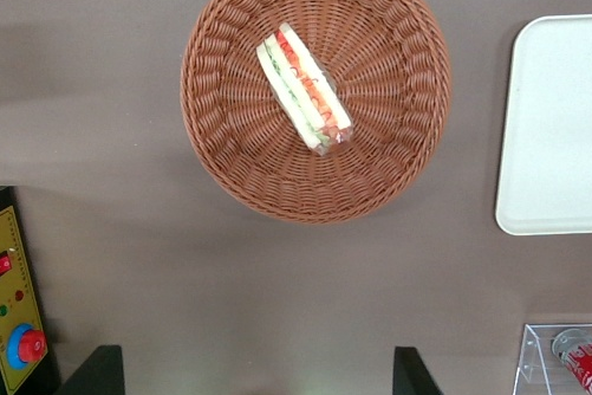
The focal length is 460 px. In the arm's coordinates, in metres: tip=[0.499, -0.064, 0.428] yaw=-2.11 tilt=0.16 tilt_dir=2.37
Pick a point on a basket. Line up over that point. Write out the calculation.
Basket: pixel (357, 15)
Spot straight below the gripper: (296, 141)
Error right in the image ≈ 0.070 m
Error up in the image ≈ 0.140 m
Image right, in the arm's axes = (cos(yaw), sin(yaw)) = (cos(-2.11), sin(-2.11)) = (-0.513, -0.858)
Image up, in the arm's axes = (-sin(yaw), cos(yaw)) = (0.858, -0.513)
Move = error right × image right + error up × image up = 0.070 × (-0.513, -0.858) + 0.140 × (0.858, -0.513) = (0.084, -0.132) m
Goal = tip + move = (0.499, -0.064) + (0.084, -0.132) = (0.583, -0.196) m
Distance to move = √(0.084² + (-0.132)²) = 0.156 m
Lined up already (within 0.02 m)? 0.156 ≥ 0.02, so no
